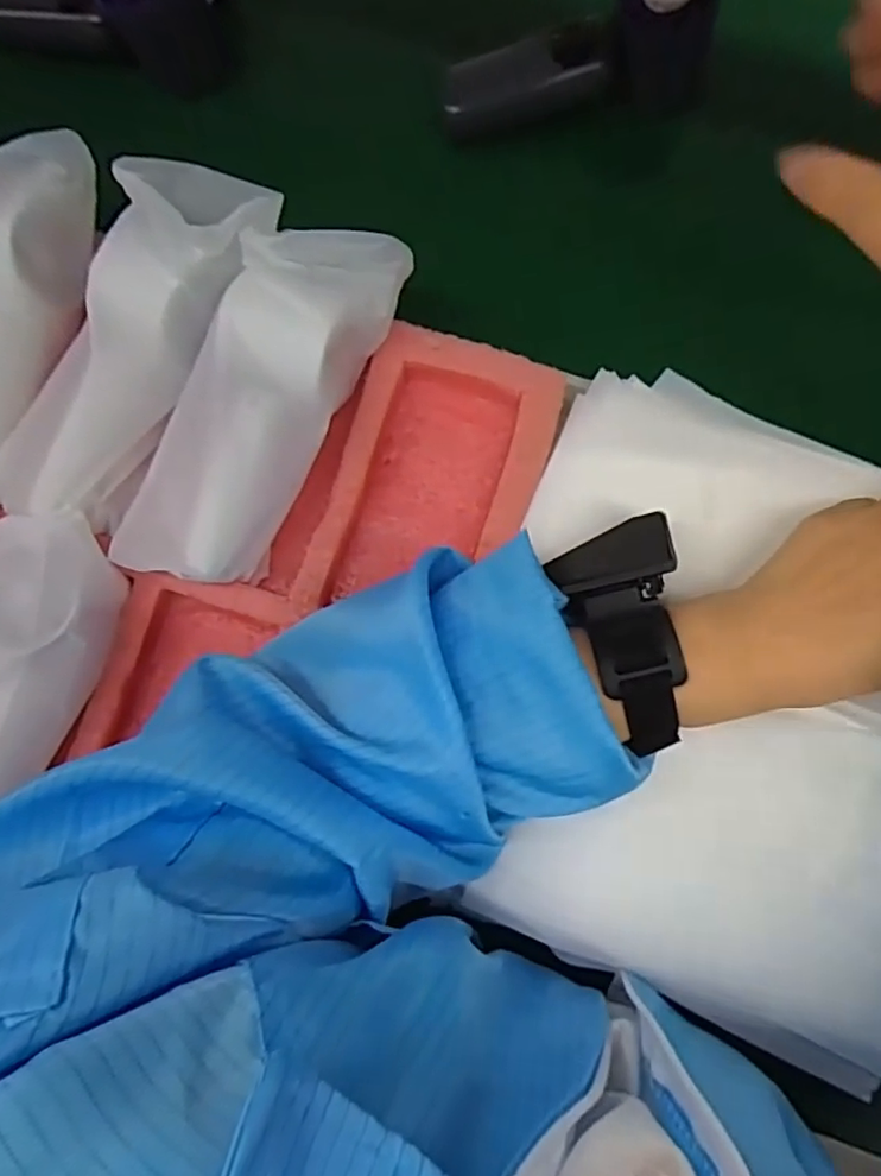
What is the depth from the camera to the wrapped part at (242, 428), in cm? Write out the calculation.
Opposite edges: (339, 230), (188, 579)
Physical size across the line of sight: about 18.7 cm
Size in the image = sqrt((339 - 188)^2 + (579 - 230)^2) = 380 px
Focal length: about 700 px
Distance = focal length * physical size / size in the image = 700 * 18.7 / 380 = 34.4 cm
